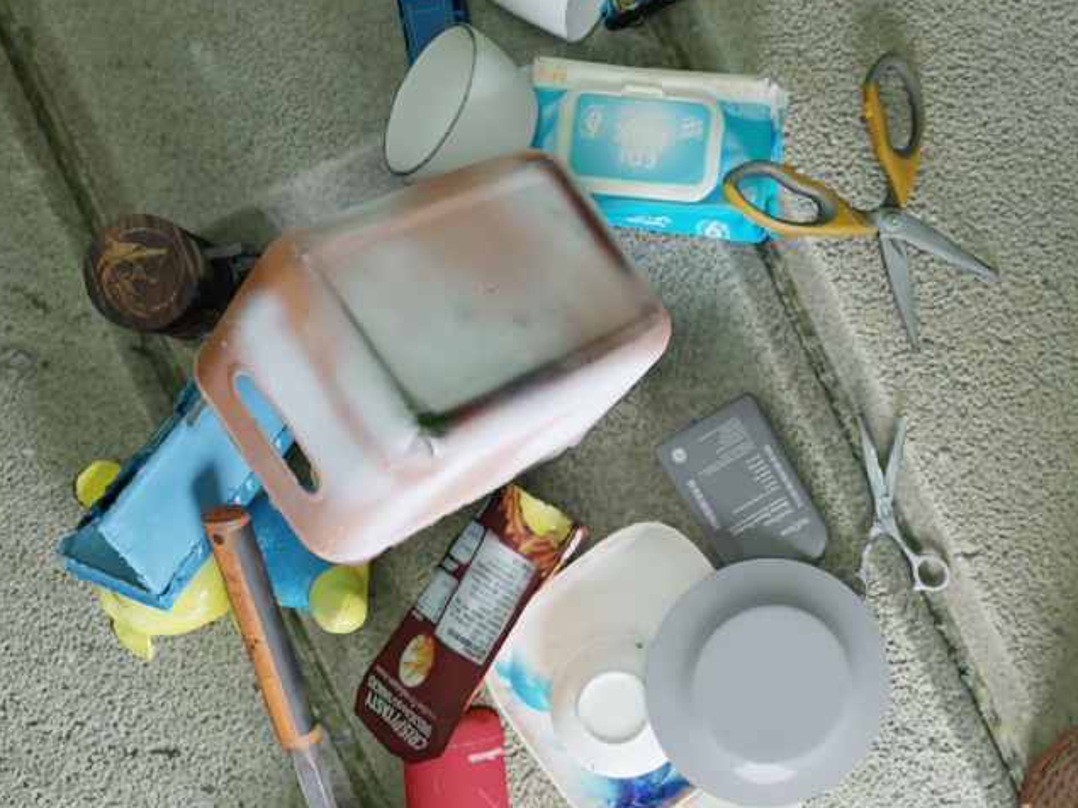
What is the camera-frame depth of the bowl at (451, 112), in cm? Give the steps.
Edges: (458, 24), (458, 168)
Real size parallel to the image plane ≈ 10.1 cm
Size in the image = 168 - 24 = 144 px
Focal length ≈ 1560 px
Depth = focal length · real size / size in the image = 1560 · 10.1 / 144 = 109.4 cm
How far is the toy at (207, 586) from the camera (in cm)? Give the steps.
Edges: (76, 497), (367, 616)
Real size parallel to the image plane ≈ 22.9 cm
Size in the image = √((367 - 76)² + (616 - 497)²) = 314 px
Depth = focal length · real size / size in the image = 1560 · 22.9 / 314 = 113.8 cm
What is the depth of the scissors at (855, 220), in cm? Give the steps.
Edges: (772, 161), (914, 347)
Real size parallel to the image plane ≈ 16.8 cm
Size in the image = √((914 - 772)² + (347 - 161)²) = 234 px
Depth = focal length · real size / size in the image = 1560 · 16.8 / 234 = 112.0 cm
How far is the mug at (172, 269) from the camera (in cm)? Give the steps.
Edges: (86, 249), (236, 293)
Real size parallel to the image plane ≈ 11.3 cm
Size in the image = √((236 - 86)² + (293 - 249)²) = 156 px
Depth = focal length · real size / size in the image = 1560 · 11.3 / 156 = 113.0 cm
